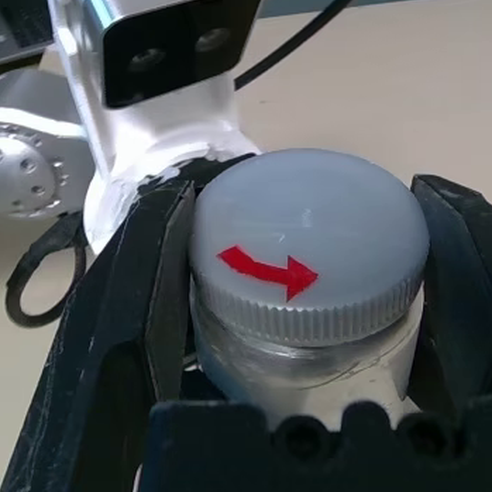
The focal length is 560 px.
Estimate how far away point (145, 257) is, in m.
0.095
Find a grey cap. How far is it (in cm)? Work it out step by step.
Position in the image: (310, 246)
Edges: (194, 233), (423, 262)
Span in pixels = sqrt((423 - 194)^2 + (262 - 233)^2) = 231 px
Real span ≈ 4.7 cm
Depth = focal length * real span / span in pixels = 560 * 4.7 / 231 = 11.4 cm
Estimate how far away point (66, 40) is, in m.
0.166
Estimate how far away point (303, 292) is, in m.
0.104
